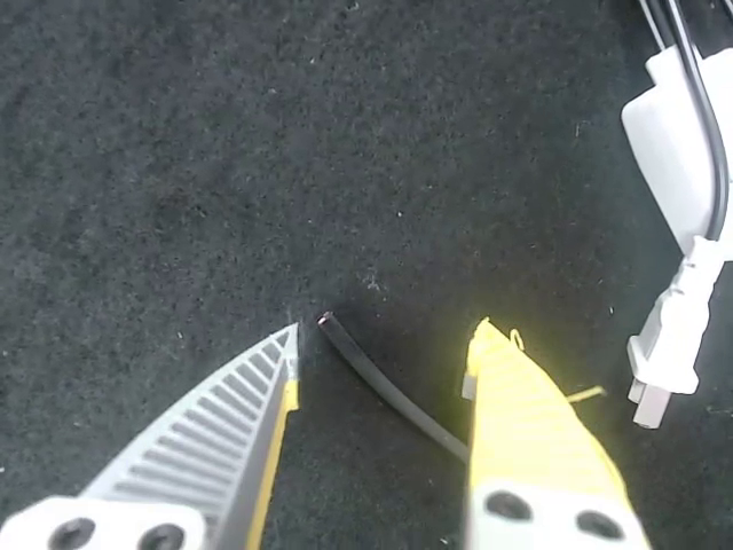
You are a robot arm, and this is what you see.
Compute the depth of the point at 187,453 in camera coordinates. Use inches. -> 3.2
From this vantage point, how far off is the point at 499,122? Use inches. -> 5.3
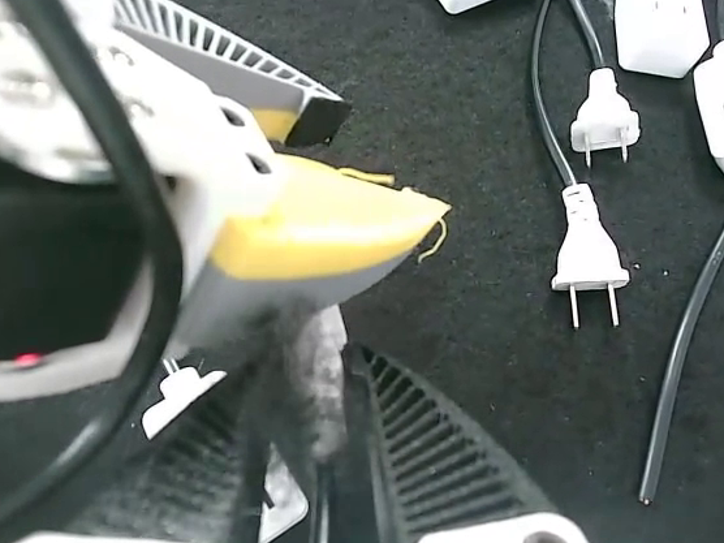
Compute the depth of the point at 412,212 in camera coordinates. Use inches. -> 4.6
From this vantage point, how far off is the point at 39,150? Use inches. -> 2.4
